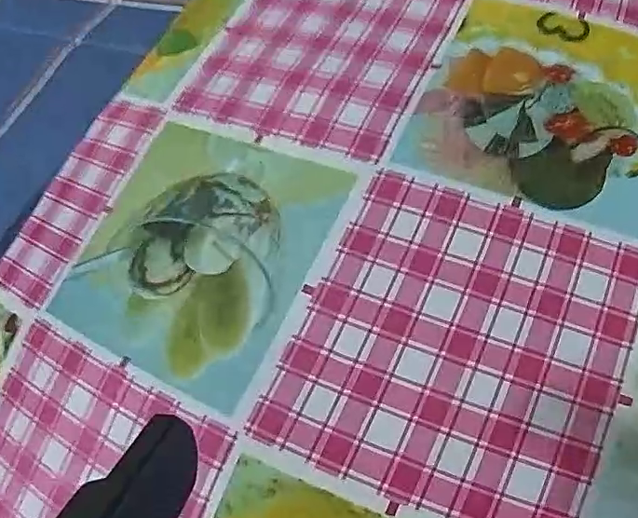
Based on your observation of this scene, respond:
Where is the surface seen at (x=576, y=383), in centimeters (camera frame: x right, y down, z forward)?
(9.1, 4.5, 18.7)

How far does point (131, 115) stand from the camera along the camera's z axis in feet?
0.99

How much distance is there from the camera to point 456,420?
0.19 meters

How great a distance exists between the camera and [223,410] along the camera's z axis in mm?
213

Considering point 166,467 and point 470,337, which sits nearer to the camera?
point 166,467

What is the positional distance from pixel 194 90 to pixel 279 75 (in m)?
0.05

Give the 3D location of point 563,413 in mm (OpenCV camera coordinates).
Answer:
(85, 55, 183)

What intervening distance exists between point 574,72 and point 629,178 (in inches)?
2.52

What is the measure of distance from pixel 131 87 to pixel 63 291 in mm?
129

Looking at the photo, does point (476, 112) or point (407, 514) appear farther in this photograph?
point (476, 112)

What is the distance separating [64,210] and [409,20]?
0.21 m

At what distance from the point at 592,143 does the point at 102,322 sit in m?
0.23

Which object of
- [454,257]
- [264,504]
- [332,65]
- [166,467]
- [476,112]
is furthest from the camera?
[332,65]

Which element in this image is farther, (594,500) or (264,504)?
(264,504)

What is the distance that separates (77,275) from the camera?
26.0 centimetres

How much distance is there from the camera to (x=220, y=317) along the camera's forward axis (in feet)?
0.76

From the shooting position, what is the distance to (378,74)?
0.27 m

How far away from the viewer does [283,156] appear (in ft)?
0.86

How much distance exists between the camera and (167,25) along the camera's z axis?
33.9 cm

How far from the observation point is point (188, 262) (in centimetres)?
24.9

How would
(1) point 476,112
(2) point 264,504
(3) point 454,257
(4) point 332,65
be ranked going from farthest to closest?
(4) point 332,65 → (1) point 476,112 → (3) point 454,257 → (2) point 264,504

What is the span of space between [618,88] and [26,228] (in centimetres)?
31.1

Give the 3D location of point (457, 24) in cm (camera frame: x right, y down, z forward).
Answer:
(6.9, -12.2, 27.4)
